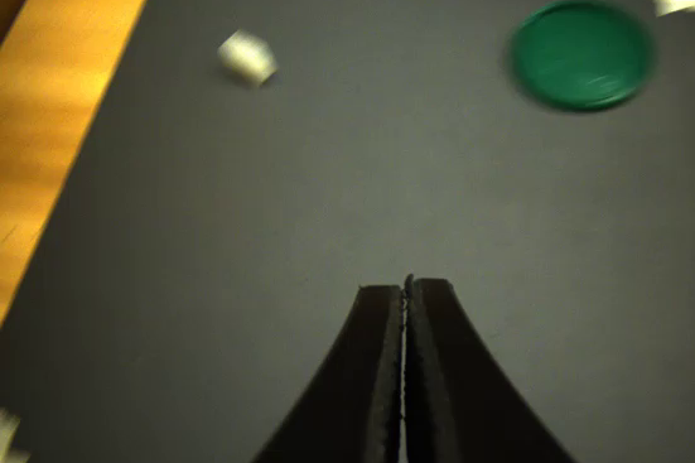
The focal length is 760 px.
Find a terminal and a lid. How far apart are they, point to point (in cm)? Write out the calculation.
Terminal: pixel (247, 57), depth ≈ 48.2 cm
Lid: pixel (583, 54), depth ≈ 46.6 cm
Offset in the image plane ≈ 20.7 cm
Depth offset = 48.2 - 46.6 = 1.6 cm
Total distance = sqrt(offset in the image plane^2 + depth offset^2) = sqrt(20.7^2 + 1.6^2) = 20.8 cm
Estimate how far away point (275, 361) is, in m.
0.376
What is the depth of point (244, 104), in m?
0.475
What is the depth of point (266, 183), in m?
0.439
